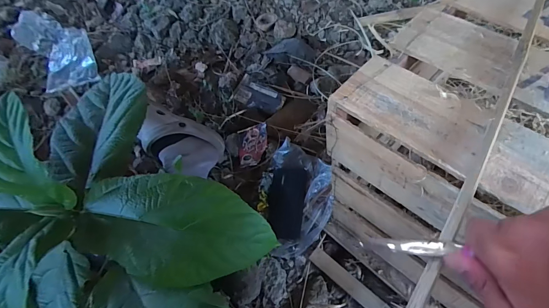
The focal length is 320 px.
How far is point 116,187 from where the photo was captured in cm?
35.7

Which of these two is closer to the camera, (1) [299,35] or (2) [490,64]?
(2) [490,64]

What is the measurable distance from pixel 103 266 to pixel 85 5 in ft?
3.427

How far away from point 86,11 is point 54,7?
10.3 centimetres

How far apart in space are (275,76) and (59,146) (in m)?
0.592

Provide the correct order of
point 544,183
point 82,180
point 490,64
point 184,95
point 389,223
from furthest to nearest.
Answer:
1. point 184,95
2. point 389,223
3. point 82,180
4. point 490,64
5. point 544,183

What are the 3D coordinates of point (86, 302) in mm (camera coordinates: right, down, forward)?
(-202, 163, 367)

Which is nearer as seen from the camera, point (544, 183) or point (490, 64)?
point (544, 183)

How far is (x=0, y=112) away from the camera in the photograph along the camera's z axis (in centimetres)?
32.4

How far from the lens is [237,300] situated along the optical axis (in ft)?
2.001

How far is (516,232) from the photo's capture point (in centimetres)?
19.6

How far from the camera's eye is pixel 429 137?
12.89 inches

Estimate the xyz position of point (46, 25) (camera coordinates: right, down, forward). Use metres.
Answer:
(-0.668, -0.380, 1.047)

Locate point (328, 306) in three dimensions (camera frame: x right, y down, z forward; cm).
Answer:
(10.8, 29.9, 61.1)

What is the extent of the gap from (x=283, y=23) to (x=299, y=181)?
20.33 inches

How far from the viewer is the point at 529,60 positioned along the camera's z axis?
1.161 ft

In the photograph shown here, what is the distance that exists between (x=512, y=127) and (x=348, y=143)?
17.8 cm

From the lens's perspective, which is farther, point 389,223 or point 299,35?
point 299,35

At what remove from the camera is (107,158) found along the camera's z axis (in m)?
0.414

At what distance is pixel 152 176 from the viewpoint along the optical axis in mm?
355

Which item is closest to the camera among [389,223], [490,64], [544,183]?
[544,183]

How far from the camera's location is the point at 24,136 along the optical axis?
317 mm

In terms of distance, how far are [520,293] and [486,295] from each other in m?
0.022
